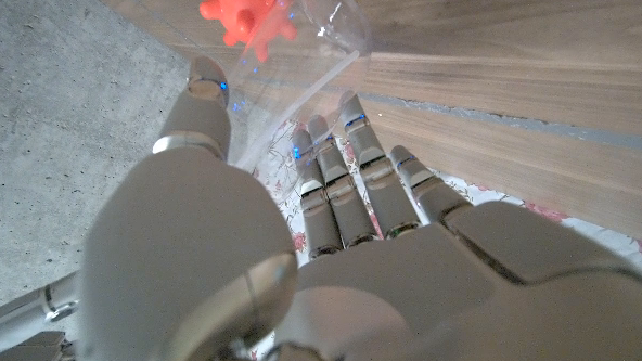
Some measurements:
How far off is the red ball at (248,12) from whoever took this picture? -> Approx. 0.152m
What's the range from the camera to point (122,104)? -> Approx. 0.589m
Please tell me the depth of point (212,128) as seen from the camera. -> Approx. 0.078m
From the camera, how far is point (381,180)? -> Approx. 0.124m
Point (231,7) is how far from the camera? -> Approx. 0.152m
Need depth of point (453,164) from the camera. -> Approx. 0.395m
